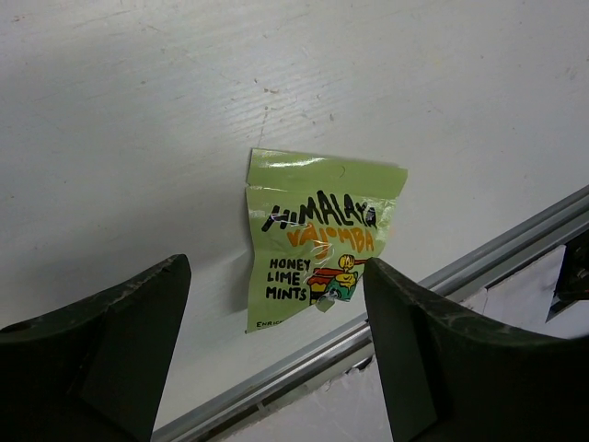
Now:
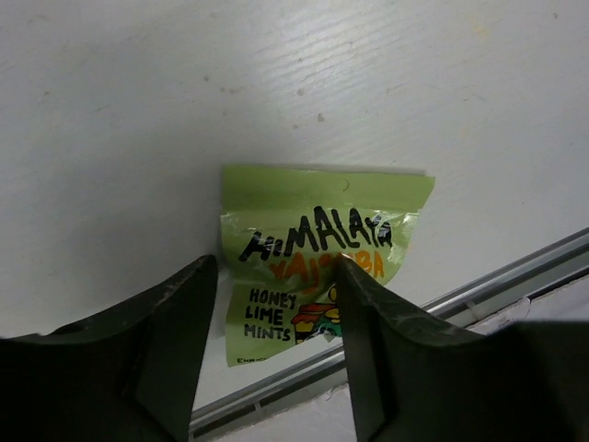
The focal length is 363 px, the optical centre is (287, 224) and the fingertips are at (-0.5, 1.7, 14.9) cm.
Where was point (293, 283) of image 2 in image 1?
[306, 249]
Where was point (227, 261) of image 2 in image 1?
[251, 232]
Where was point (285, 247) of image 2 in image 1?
[299, 218]
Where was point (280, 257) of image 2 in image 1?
[295, 226]
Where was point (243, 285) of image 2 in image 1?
[263, 256]
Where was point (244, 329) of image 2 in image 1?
[266, 291]
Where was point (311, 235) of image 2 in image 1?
[317, 212]
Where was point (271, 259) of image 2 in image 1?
[288, 228]
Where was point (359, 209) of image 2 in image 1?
[351, 195]
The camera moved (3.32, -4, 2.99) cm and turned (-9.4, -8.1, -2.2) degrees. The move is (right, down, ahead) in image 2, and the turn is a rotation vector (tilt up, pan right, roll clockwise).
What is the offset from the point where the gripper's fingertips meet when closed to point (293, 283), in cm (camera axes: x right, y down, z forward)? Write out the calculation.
Match in image 1: (306, 249)
Lens distortion: small
Without the rotation = (306, 249) rotated by (9.4, 8.1, 2.2) degrees = (359, 191)
Shift in y = 191 - 283 = -92 px
Pixels from centre = 191 - 224 = -33 px
Depth = (focal length × move down - pixels from centre × move ahead) / shift = (363 × (-4) - (-33) × 2.99) / (-92) = (-1452 - (-98.67)) / (-92) = -1353.33 / (-92) = 14.7 cm
Right of the camera = (x - centre x) × depth / focal length = (293 - 287) × 14.7 / 363 = 0.2 cm
Down from the camera = (y - centre y) × depth / focal length = (283 - 224) × 14.7 / 363 = 2.4 cm
Offset = (right, down, depth) - fingertips = (0.2, 2.4, 14.7) - (-0.5, 1.7, 14.9) = (0.7, 0.7, -0.2) cm
Would closing now pinch that exact spot? yes
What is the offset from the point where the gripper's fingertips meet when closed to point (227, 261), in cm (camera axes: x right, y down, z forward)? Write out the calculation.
Match in image 1: (251, 232)
Lens distortion: small
Without the rotation = (251, 232) rotated by (9.4, 8.1, 2.2) degrees = (303, 172)
Shift in y = 172 - 261 = -89 px
Pixels from centre = 172 - 224 = -52 px
Depth = (focal length × move down - pixels from centre × move ahead) / shift = (363 × (-4) - (-52) × 2.99) / (-89) = (-1452 - (-155.48)) / (-89) = -1296.52 / (-89) = 14.6 cm
Right of the camera = (x - centre x) × depth / focal length = (227 - 287) × 14.6 / 363 = -2.4 cm
Down from the camera = (y - centre y) × depth / focal length = (261 - 224) × 14.6 / 363 = 1.5 cm
Offset = (right, down, depth) - fingertips = (-2.4, 1.5, 14.6) - (-0.5, 1.7, 14.9) = (-1.9, -0.2, -0.3) cm
Would closing now pinch that exact spot? yes
